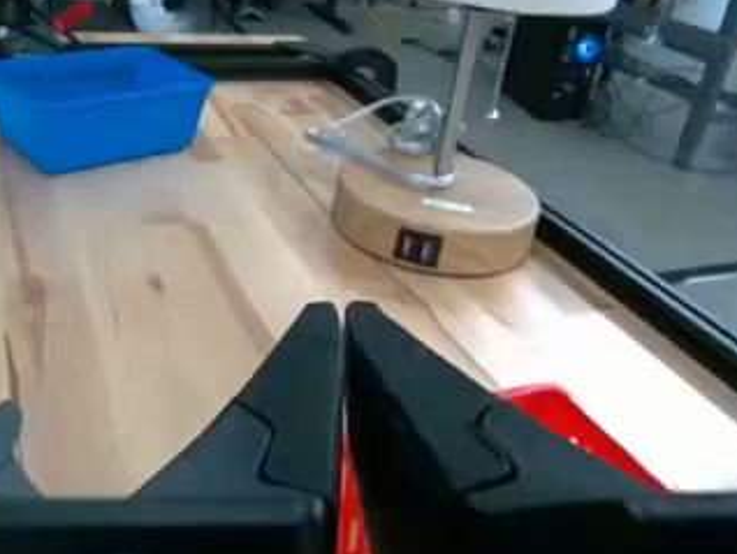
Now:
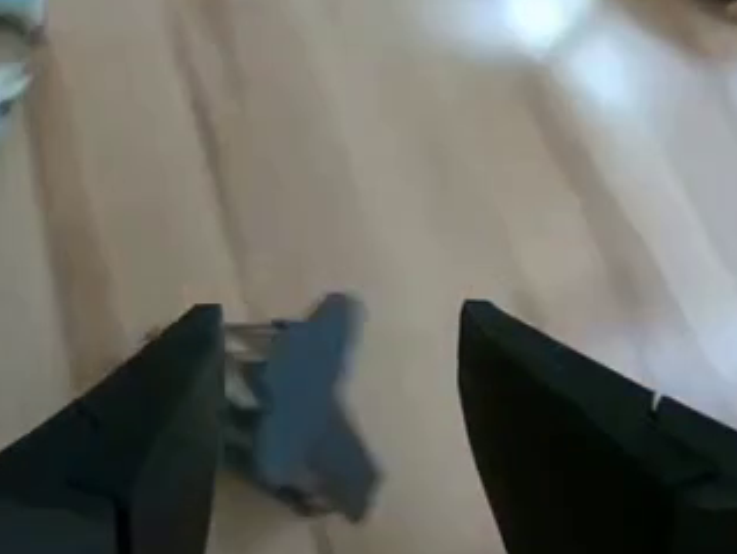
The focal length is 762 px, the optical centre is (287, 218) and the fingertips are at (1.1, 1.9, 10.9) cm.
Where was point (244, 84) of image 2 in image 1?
[45, 361]
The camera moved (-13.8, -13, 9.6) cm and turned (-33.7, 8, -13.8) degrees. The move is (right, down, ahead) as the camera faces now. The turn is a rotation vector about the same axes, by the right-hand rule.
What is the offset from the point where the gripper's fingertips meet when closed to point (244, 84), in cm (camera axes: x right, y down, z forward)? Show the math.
Same point in image 1: (45, 361)
Lens distortion: small
Corrected for the turn = (45, 361) rotated by (33.7, -8, 13.8) degrees = (-82, -199)
Parallax in x = -82 - 244 = -326 px
Pixels from centre = -82 - 287 = -369 px
Depth = (focal length · move right - pixels from centre · move ahead) / parallax = (762 · (-13.8) - (-369) · 9.6) / (-326) = (-10515.6 - (-3542.4)) / (-326) = -6973.2 / (-326) = 21.4 cm
Right of the camera = (x - centre x) · depth / focal length = (244 - 287) · 21.4 / 762 = -1.2 cm
Down from the camera = (y - centre y) · depth / focal length = (84 - 218) · 21.4 / 762 = -3.8 cm
From the fingertips = (right, down, depth) - fingertips = (-1.2, -3.8, 21.4) - (1.1, 1.9, 10.9) = (-2.3, -5.7, 10.5) cm
Between the fingers? no
